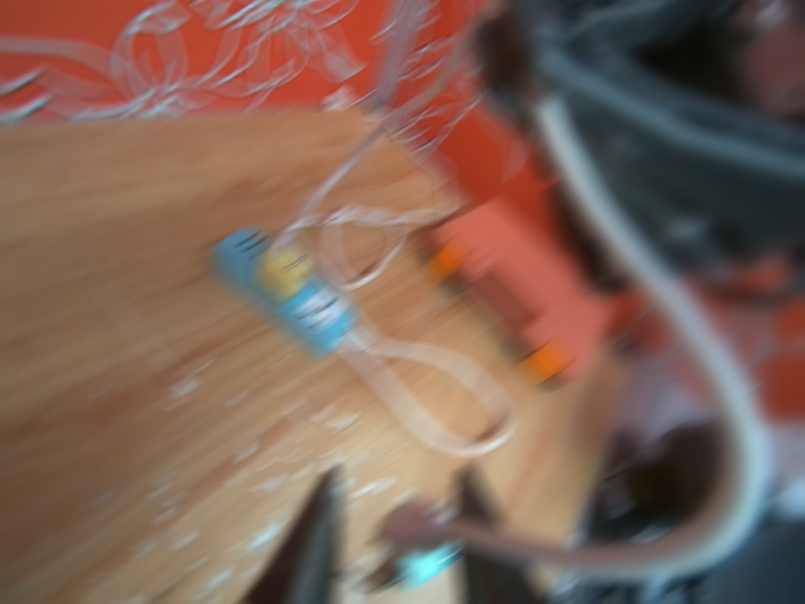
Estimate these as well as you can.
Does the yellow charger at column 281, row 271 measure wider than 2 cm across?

yes

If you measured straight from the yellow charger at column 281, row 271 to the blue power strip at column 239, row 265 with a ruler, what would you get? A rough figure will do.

~7 cm

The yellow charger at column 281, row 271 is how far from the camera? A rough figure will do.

~32 cm

